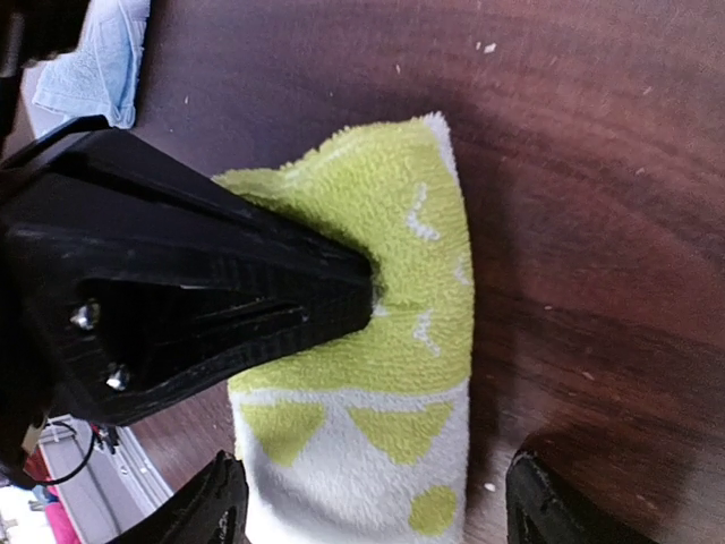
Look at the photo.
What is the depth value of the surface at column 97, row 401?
Along the camera's viewing axis, the surface at column 97, row 401 is 7.4 cm out.

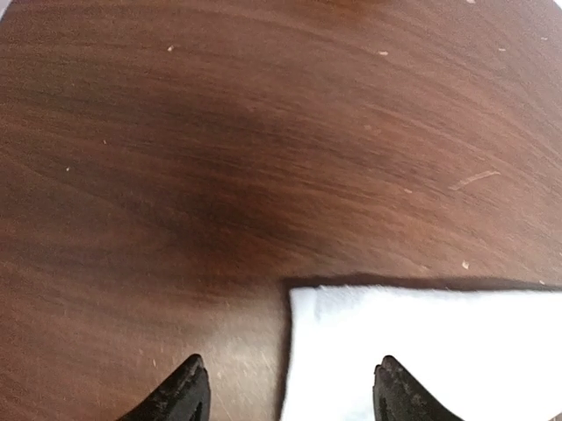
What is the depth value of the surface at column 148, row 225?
Along the camera's viewing axis, the surface at column 148, row 225 is 13.8 cm out.

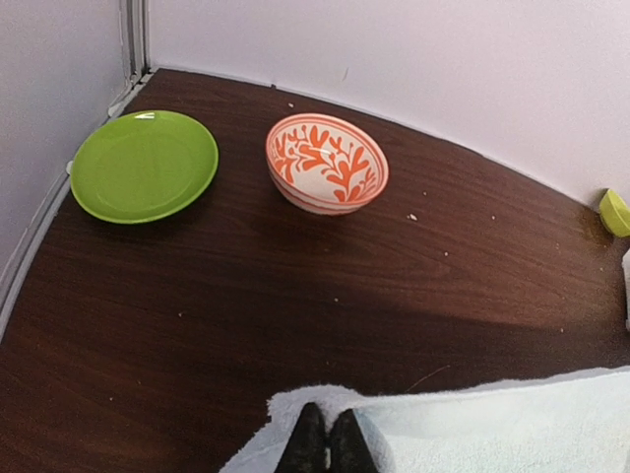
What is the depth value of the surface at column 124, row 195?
Along the camera's viewing axis, the surface at column 124, row 195 is 26.7 cm out.

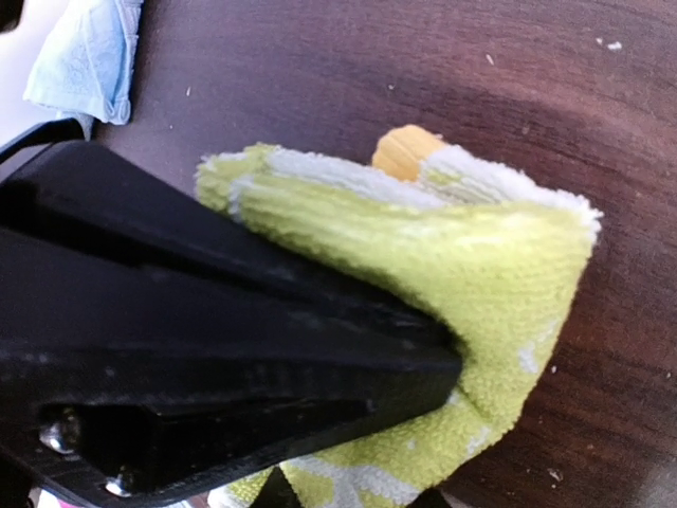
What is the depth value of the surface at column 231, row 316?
Along the camera's viewing axis, the surface at column 231, row 316 is 4.1 cm out.

